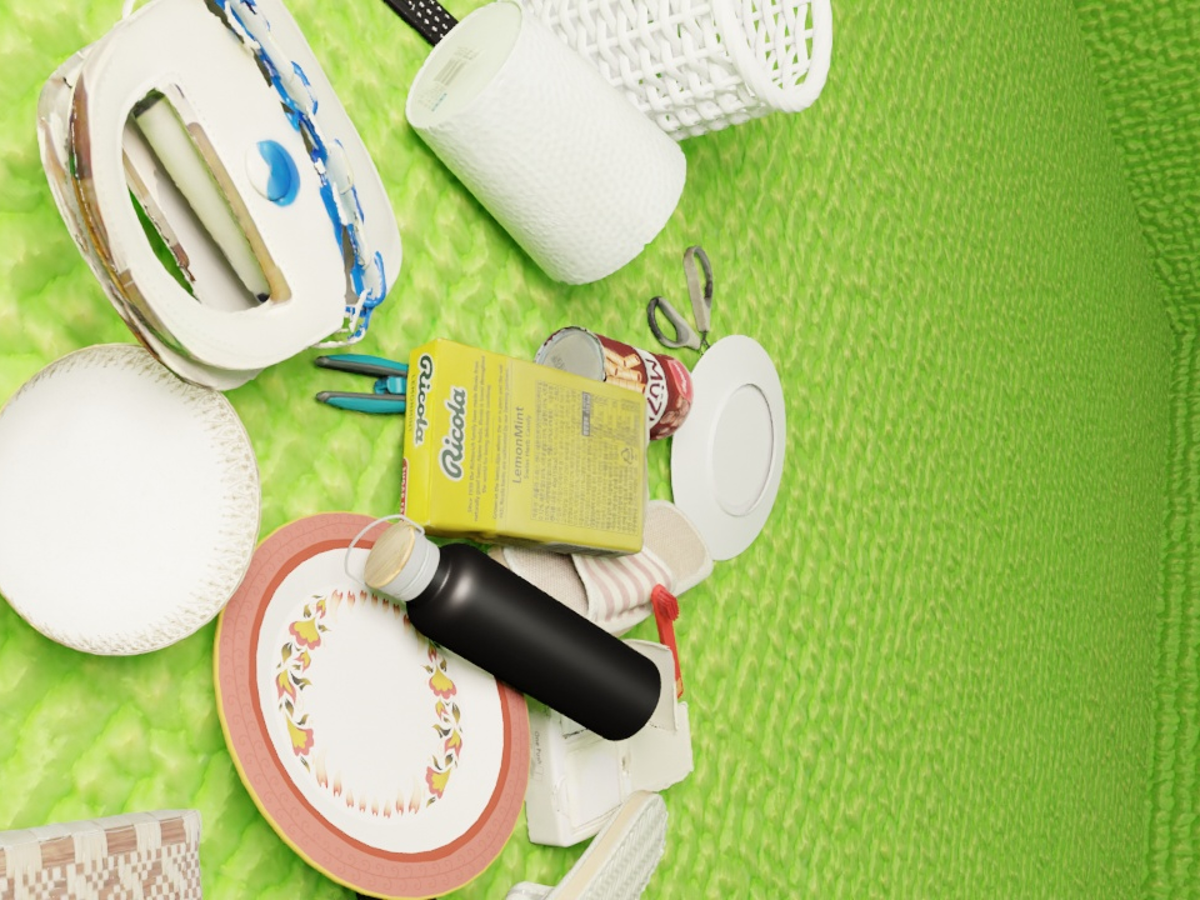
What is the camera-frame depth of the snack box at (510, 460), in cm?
75.8
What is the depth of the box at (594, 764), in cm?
85.6
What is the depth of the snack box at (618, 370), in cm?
88.4
